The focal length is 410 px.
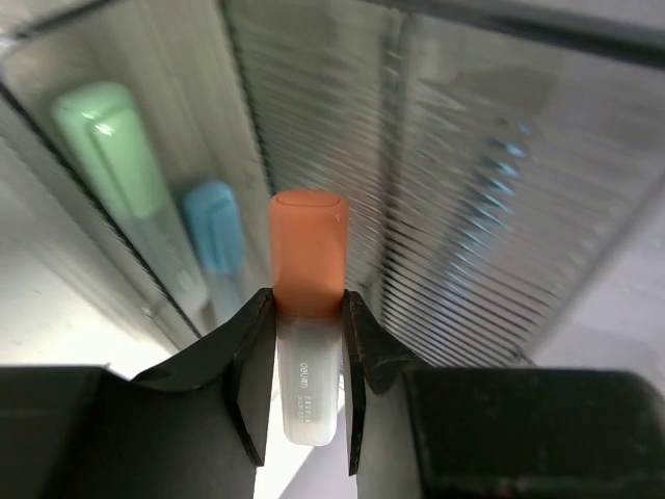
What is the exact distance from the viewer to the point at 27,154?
0.135m

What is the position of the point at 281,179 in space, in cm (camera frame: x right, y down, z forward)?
(-1.5, -2.6, 14.1)

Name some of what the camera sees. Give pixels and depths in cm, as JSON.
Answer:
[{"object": "light blue stick", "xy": [212, 227], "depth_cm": 19.5}, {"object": "pale green marker", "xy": [111, 150], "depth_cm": 14.8}, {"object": "orange-capped marker", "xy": [308, 260], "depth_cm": 12.2}]

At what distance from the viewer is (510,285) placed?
10.0 centimetres

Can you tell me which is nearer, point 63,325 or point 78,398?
point 78,398

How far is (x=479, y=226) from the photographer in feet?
0.304

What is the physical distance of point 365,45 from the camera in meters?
0.078

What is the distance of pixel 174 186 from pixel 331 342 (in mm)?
106

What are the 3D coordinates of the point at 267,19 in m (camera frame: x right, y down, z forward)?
(-0.013, -0.052, 0.090)

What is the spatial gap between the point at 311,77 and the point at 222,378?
2.69 inches

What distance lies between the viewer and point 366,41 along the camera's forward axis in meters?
0.077

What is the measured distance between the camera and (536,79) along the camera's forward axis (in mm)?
62

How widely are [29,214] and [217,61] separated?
0.097 m

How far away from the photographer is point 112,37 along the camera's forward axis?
5.47 inches

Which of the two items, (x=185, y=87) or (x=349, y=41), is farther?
(x=185, y=87)

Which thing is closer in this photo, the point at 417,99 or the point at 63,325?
the point at 417,99

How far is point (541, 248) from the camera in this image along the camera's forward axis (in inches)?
3.38

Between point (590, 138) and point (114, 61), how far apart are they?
0.491 feet
